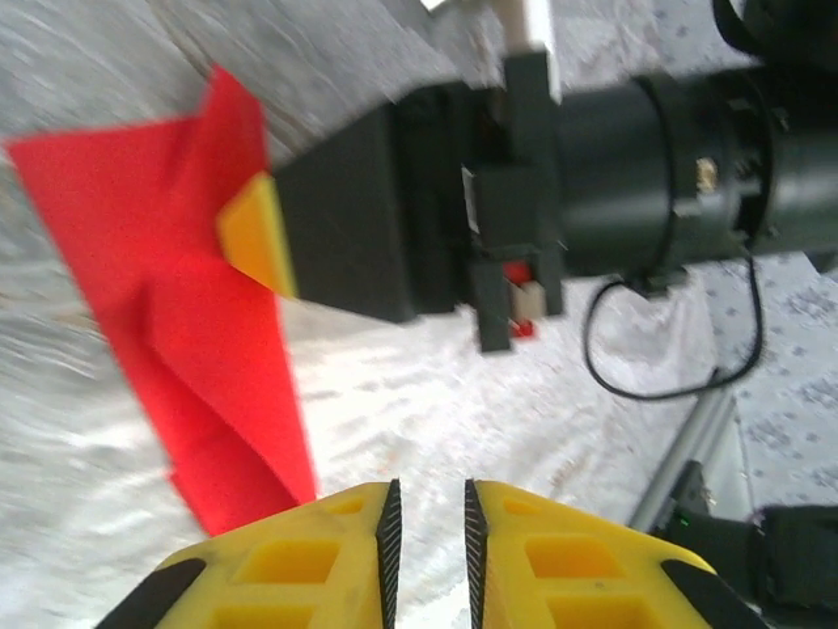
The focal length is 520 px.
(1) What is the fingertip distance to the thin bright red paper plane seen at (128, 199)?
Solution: approximately 0.125 m
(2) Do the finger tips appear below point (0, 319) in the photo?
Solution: yes
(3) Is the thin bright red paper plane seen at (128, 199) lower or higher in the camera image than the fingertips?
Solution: higher
